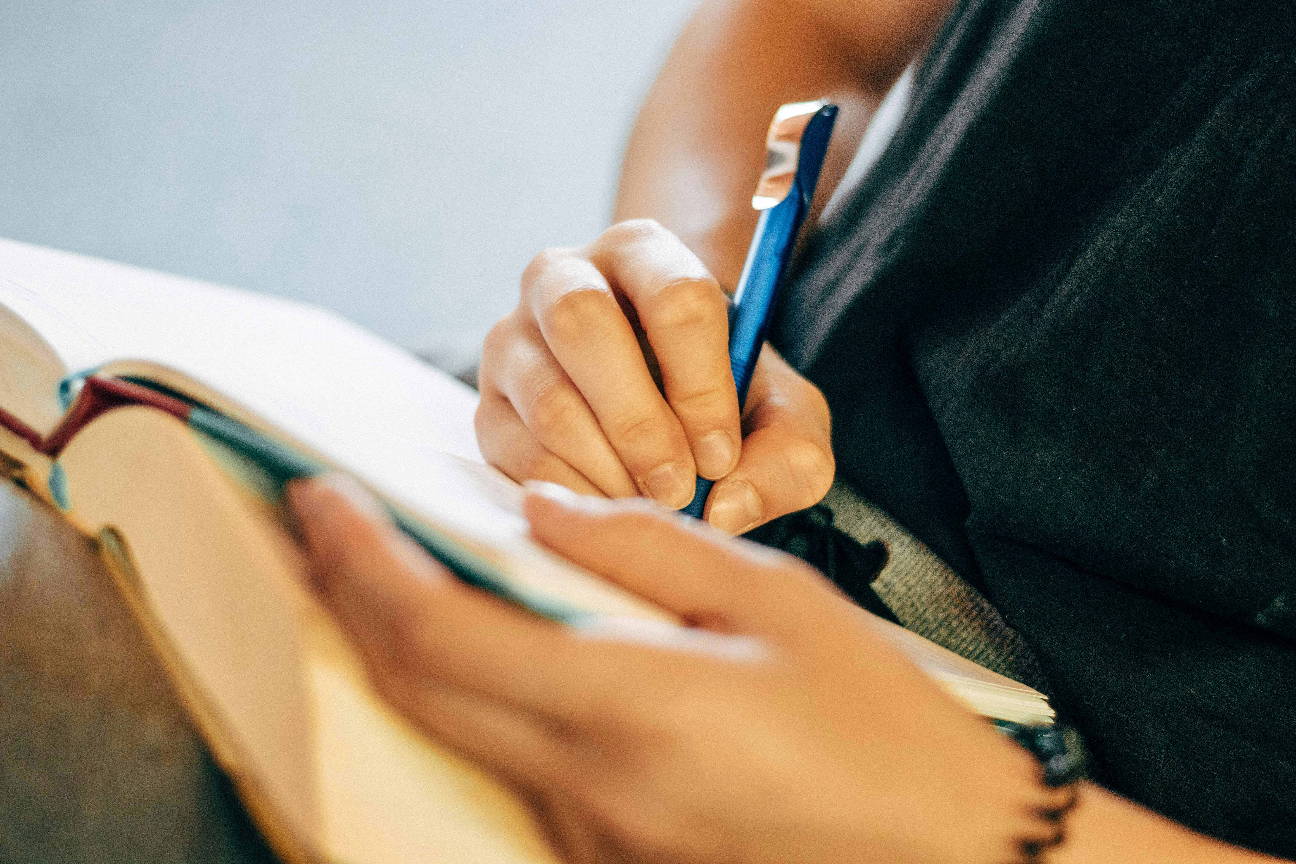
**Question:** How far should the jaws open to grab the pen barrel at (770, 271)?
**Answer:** 1.1 centimetres

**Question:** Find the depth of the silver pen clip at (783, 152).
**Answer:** 22.7 centimetres

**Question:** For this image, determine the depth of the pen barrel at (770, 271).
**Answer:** 23.0 centimetres

